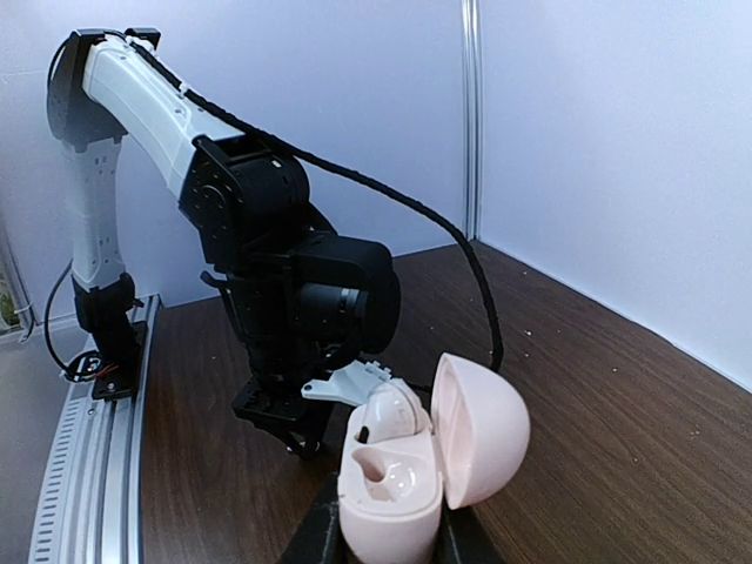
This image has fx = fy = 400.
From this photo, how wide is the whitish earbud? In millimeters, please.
roughly 13 mm
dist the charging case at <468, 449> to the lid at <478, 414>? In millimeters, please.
About 7 mm apart.
